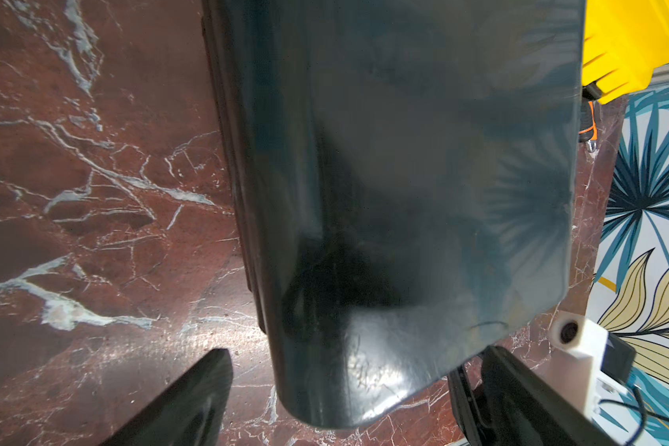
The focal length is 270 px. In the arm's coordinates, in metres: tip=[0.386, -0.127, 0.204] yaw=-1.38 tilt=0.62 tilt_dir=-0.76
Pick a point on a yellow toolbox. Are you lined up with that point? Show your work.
Yellow toolbox: at (642, 7)
Spot straight below the gripper: (356, 358)
Error right in the image ≈ 0.230 m
Error up in the image ≈ 0.169 m
Image right, in the arm's axes = (cos(yaw), sin(yaw)) = (cos(-1.38), sin(-1.38)) = (0.190, -0.982)
Image up, in the arm's axes = (-sin(yaw), cos(yaw)) = (0.982, 0.190)
Move = error right * image right + error up * image up = 0.230 * (0.190, -0.982) + 0.169 * (0.982, 0.190) = (0.210, -0.194) m
Target = tip + move = (0.386, -0.127) + (0.210, -0.194) = (0.596, -0.321) m
Distance to move = sqrt(0.210^2 + (-0.194)^2) = 0.286 m
Lined up (within 0.02 m)? 0.286 >= 0.02, so no
